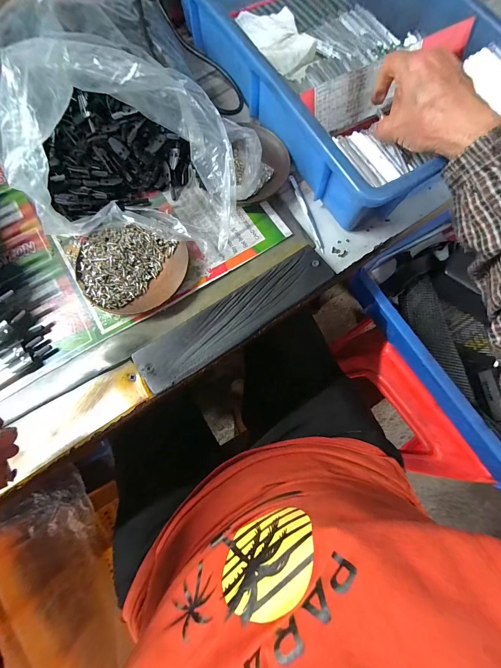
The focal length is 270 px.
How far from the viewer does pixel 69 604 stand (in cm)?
49.3

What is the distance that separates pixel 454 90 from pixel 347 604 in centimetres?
37.8

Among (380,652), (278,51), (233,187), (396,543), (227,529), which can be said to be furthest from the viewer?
(278,51)

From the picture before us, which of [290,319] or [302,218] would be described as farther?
[290,319]

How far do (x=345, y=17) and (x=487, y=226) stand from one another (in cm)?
42.6

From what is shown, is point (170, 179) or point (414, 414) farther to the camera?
point (414, 414)

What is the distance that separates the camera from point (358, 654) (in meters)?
0.137

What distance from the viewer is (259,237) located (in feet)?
1.041

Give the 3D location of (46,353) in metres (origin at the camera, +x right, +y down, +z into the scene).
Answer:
(-0.204, 0.020, 0.272)

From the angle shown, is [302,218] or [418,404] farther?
[418,404]

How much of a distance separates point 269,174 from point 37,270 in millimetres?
284

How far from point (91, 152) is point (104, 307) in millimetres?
191

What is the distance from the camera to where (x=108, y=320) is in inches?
11.27

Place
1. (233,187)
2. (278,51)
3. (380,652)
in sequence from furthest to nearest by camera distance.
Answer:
(278,51) > (233,187) > (380,652)

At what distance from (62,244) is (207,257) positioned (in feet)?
0.553

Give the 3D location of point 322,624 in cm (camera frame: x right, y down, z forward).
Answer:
(4.1, 16.5, 15.4)

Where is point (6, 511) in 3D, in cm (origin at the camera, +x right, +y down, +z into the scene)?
(-39.5, 28.7, 44.1)

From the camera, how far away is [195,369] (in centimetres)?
27.0

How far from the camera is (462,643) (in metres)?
0.122

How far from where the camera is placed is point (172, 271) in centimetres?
29.5

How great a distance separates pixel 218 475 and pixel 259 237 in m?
0.297

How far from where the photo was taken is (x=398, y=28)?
393mm

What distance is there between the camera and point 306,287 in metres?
0.293
